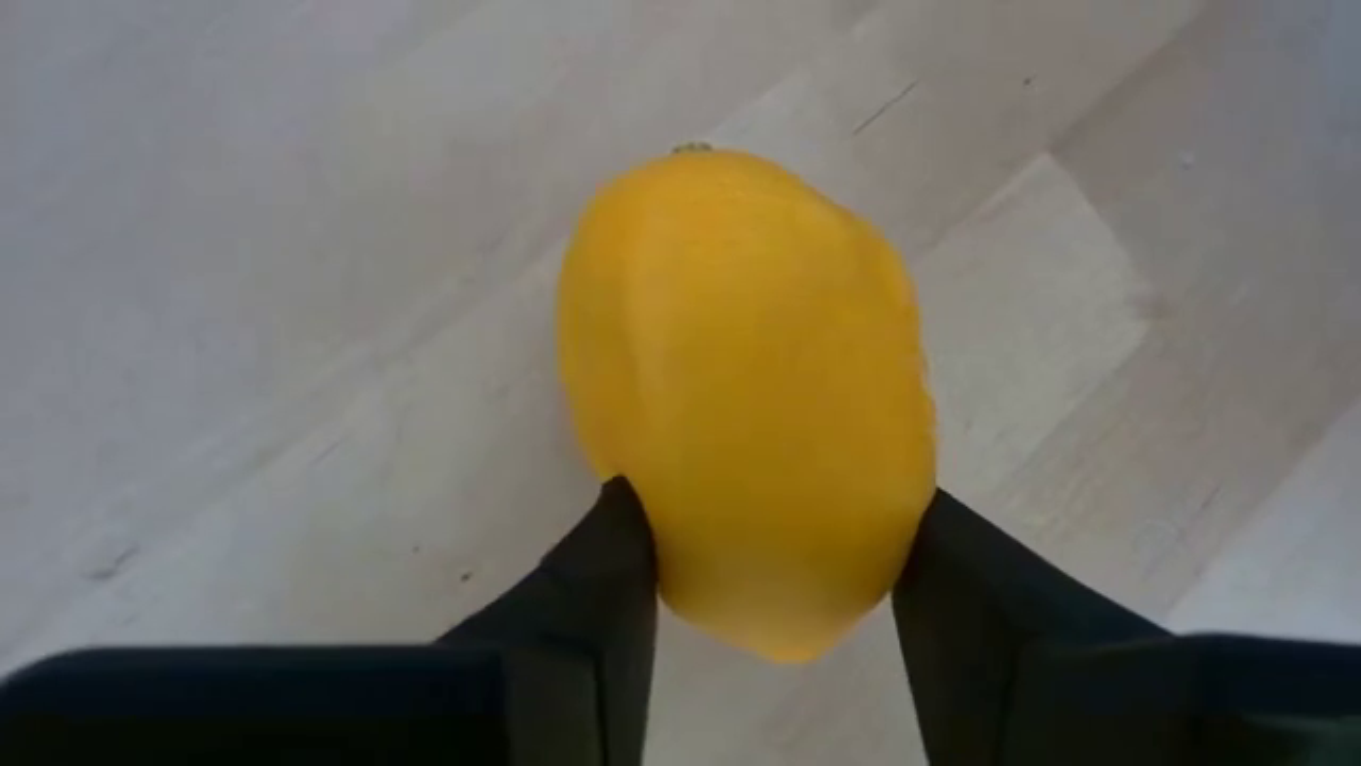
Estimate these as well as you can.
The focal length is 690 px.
the yellow lemon width (real) - 0.056 meters
depth at the yellow lemon - 0.092 meters
